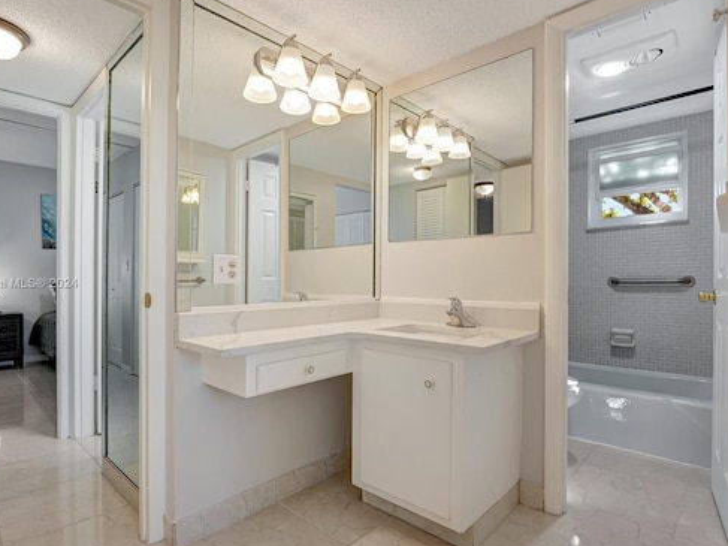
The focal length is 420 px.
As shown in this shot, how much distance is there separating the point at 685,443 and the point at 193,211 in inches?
118

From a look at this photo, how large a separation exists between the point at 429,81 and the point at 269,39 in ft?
2.95

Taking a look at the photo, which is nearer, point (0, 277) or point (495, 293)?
point (495, 293)

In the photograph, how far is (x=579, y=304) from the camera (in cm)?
372

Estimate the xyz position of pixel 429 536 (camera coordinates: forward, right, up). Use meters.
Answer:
(1.71, 0.28, -1.10)

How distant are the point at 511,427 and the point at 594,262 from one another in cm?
234

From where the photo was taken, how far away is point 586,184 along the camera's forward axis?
12.1 feet

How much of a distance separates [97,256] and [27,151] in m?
2.88

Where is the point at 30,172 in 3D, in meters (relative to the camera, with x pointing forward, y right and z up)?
(5.14, -4.08, 1.22)

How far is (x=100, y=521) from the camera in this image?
1.82 m

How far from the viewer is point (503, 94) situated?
7.03ft

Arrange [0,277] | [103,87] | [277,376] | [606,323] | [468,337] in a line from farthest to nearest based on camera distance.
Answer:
[0,277], [606,323], [103,87], [468,337], [277,376]

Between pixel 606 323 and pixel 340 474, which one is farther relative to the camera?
pixel 606 323

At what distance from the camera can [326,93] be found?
2.13m

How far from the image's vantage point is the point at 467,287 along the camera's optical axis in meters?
2.20

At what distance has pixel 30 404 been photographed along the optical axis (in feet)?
11.4

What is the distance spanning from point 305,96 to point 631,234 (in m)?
2.86

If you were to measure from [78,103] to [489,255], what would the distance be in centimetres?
273

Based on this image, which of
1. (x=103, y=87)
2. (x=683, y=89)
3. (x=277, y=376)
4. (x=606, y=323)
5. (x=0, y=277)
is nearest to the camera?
(x=277, y=376)

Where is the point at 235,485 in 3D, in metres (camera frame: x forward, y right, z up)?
(1.83, -0.57, -0.95)

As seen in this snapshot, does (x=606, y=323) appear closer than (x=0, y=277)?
Yes

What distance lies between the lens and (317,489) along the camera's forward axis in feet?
6.88

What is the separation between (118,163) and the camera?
2.19m
